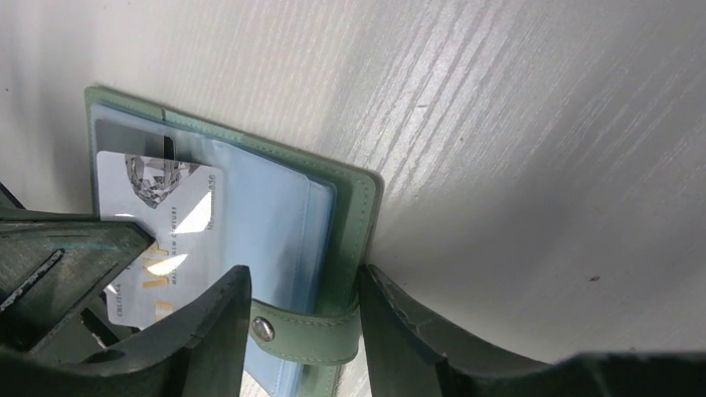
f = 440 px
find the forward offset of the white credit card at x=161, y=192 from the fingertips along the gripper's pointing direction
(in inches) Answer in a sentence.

Along the tool axis, the white credit card at x=161, y=192 sits beyond the tool tip by 1.7 inches.

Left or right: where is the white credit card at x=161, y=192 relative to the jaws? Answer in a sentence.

Relative to my fingers, the white credit card at x=161, y=192 is on my left.

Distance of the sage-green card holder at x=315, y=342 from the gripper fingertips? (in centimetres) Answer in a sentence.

Measured at the fingertips, my distance to the sage-green card holder at x=315, y=342 is 2.4 centimetres.

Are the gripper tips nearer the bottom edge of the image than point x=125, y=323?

No.

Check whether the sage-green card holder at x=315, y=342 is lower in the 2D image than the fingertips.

Yes.

